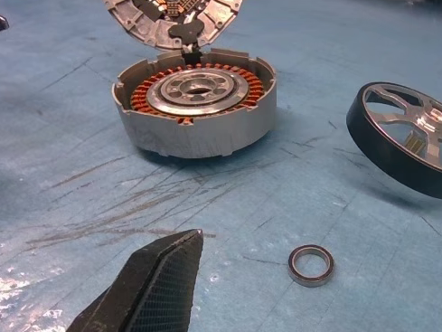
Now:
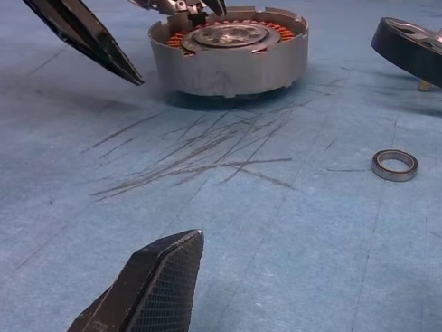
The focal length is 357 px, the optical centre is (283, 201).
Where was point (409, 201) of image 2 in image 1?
[303, 313]
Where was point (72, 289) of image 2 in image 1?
out of view
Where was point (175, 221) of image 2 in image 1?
[78, 288]
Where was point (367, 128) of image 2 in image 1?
[311, 209]
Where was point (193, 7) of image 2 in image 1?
[189, 46]
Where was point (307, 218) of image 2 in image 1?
[193, 312]
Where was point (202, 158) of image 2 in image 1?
[137, 219]
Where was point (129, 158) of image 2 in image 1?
[75, 206]
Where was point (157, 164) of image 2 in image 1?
[95, 217]
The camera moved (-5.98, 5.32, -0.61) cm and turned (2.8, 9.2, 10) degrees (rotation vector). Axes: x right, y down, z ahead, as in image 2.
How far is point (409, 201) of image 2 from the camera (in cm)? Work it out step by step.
Match in image 1: (303, 313)
Lens distortion: small
Corrected for the turn = (303, 313) rotated by (-2.8, -9.2, -10) degrees = (267, 332)
Parallax in x = 267 − 409 = -142 px
Pixels from centre = 267 − 283 = -16 px
Depth = (focal length × move right − pixels from centre × move ahead) / parallax = (357 × (-5.98) − (-16) × (-0.61)) / (-142) = (-2134.86 − 9.76) / (-142) = -2144.62 / (-142) = 15.1 cm
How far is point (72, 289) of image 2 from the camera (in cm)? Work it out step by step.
Match in image 1: out of view, so can't triangulate
Depth ≈ 11.6 cm
